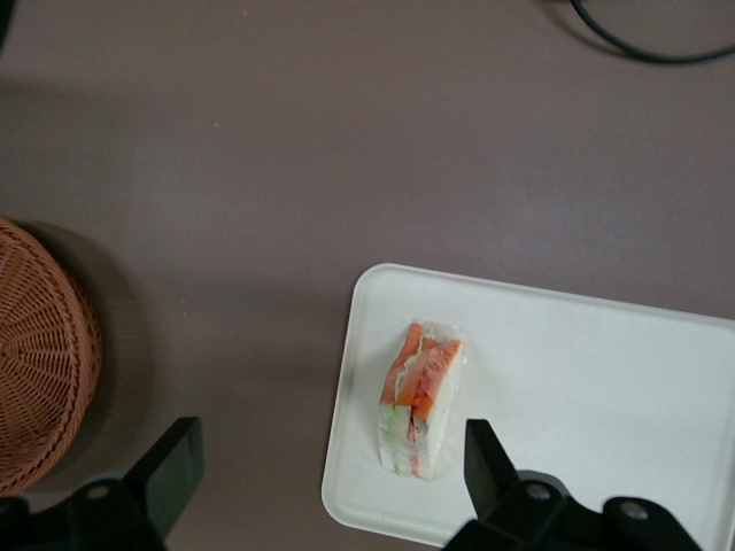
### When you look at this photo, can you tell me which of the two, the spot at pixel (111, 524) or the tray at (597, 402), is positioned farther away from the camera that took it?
The tray at (597, 402)

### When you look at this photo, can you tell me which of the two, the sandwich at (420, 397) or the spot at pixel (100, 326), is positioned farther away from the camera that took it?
The spot at pixel (100, 326)

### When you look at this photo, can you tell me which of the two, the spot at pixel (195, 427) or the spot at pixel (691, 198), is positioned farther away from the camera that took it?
The spot at pixel (691, 198)

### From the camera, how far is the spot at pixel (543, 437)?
42.7 cm

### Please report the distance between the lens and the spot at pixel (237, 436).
46.4 cm

